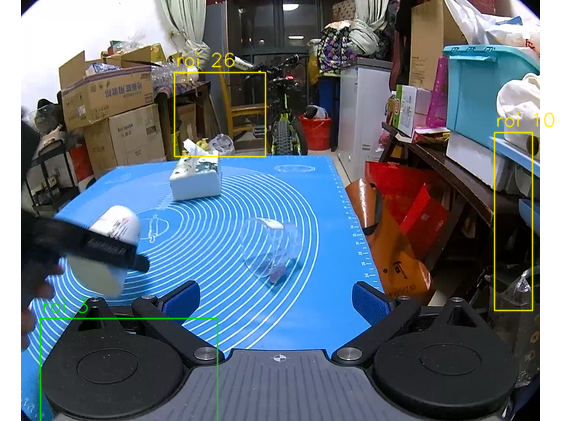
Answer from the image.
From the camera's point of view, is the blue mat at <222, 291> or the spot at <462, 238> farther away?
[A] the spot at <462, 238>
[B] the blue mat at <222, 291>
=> A
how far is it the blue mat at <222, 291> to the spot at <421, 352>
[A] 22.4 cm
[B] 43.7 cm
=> A
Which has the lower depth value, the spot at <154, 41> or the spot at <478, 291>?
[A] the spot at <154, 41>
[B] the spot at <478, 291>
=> B
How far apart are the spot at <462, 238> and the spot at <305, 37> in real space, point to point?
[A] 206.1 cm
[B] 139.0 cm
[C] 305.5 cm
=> C
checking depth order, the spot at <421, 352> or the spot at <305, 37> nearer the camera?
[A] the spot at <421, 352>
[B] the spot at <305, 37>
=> A
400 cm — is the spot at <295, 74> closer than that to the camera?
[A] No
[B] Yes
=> B
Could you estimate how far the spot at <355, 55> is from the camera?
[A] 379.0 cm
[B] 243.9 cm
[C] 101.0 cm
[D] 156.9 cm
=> D
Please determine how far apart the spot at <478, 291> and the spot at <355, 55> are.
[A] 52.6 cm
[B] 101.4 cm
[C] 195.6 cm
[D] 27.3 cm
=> C
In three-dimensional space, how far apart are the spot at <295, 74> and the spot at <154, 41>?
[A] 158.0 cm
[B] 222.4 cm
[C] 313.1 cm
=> A
